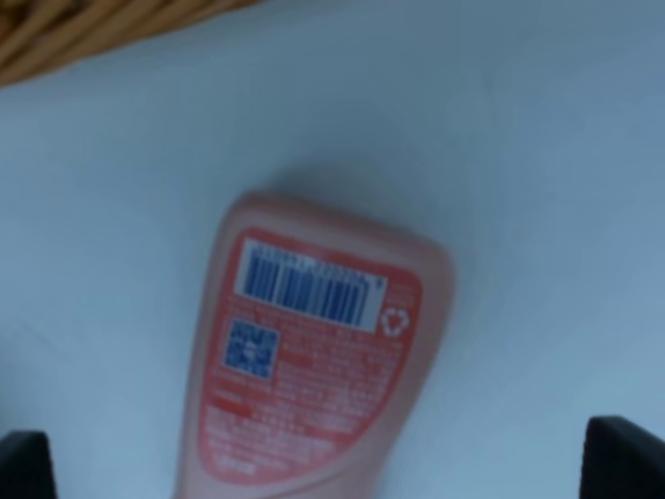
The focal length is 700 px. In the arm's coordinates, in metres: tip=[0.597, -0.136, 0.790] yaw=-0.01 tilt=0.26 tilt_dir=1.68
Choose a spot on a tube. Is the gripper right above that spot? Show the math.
Tube: at (313, 369)
Going straight down, the gripper lands at: (317, 398)
Error right in the image ≈ -0.001 m
Error up in the image ≈ 0.007 m
Image right, in the arm's axes = (cos(yaw), sin(yaw)) = (cos(-0.01), sin(-0.01)) = (1.000, -0.010)
Image up, in the arm's axes = (-sin(yaw), cos(yaw)) = (0.010, 1.000)
Move = error right * image right + error up * image up = -0.001 * (1.000, -0.010) + 0.007 * (0.010, 1.000) = (-0.001, 0.007) m
Goal = tip + move = (0.597, -0.136) + (-0.001, 0.007) = (0.596, -0.129) m
Length of the move = sqrt((-0.001)^2 + 0.007^2) = 0.007 m
Lined up (within 0.02 m)? 0.007 < 0.02, so yes
